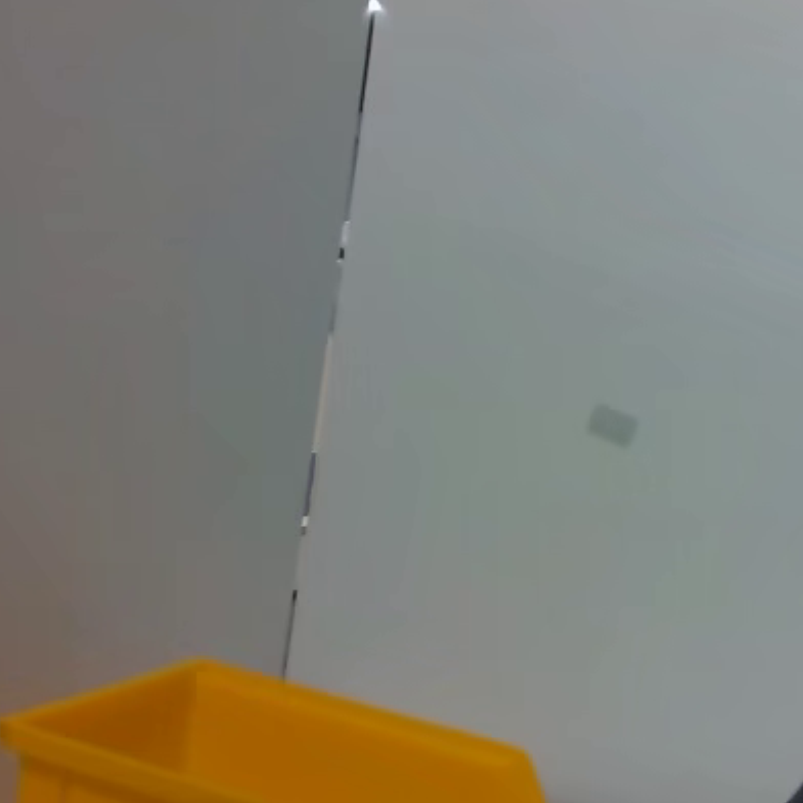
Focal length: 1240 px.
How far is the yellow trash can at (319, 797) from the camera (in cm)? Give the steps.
Actual size ≈ 22.1 cm
Edge pixels: (19, 797), (541, 797)
Apparent size = 541 − 19 = 522 px
Distance from the camera = focal length × actual size / apparent size = 1240 × 22.1 / 522 = 52.5 cm
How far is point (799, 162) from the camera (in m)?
0.77
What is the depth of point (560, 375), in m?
0.81
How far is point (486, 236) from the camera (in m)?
0.81
